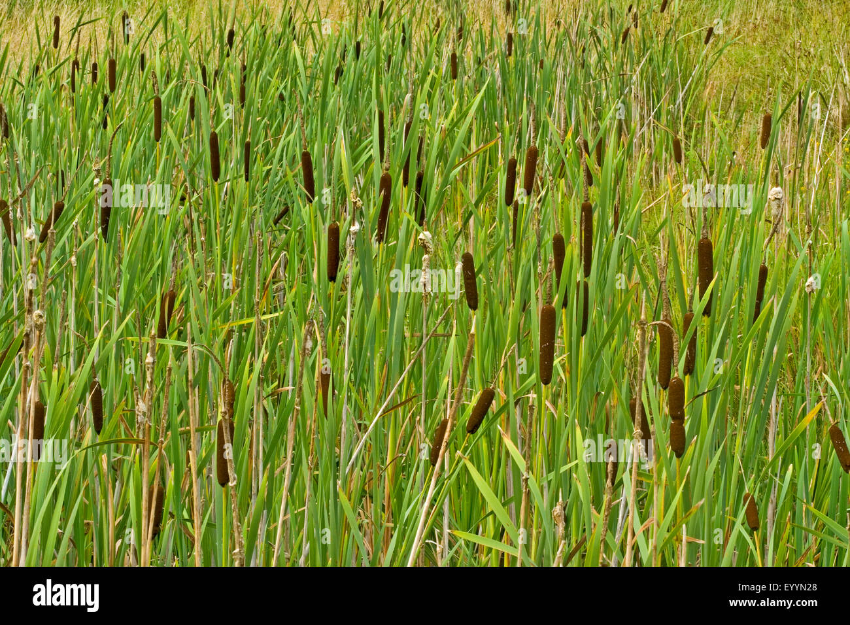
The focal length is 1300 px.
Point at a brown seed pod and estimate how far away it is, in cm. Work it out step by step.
Pixel: (546, 342)
Edges: (546, 384), (547, 303)
Size in the image = √((547 - 546)² + (384 - 303)²) = 81 px
Actual size ≈ 15.0 cm
Depth = focal length · actual size / size in the image = 1300 · 15.0 / 81 = 240.7 cm
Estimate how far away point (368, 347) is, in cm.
310.6
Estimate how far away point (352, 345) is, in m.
3.165
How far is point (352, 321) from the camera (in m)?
3.207
